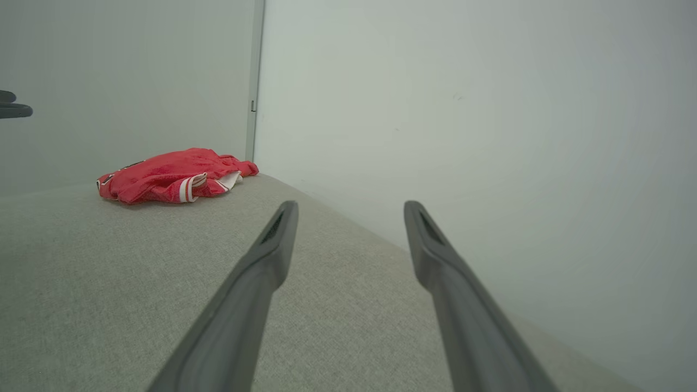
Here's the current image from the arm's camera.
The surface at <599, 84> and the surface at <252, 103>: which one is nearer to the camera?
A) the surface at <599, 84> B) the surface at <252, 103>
A

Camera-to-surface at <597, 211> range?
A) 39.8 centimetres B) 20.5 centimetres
A

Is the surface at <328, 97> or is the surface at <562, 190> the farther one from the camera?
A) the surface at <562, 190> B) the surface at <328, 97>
B

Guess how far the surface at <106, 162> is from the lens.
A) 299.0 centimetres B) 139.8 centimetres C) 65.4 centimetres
C

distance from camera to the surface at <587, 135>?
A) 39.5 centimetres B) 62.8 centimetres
A

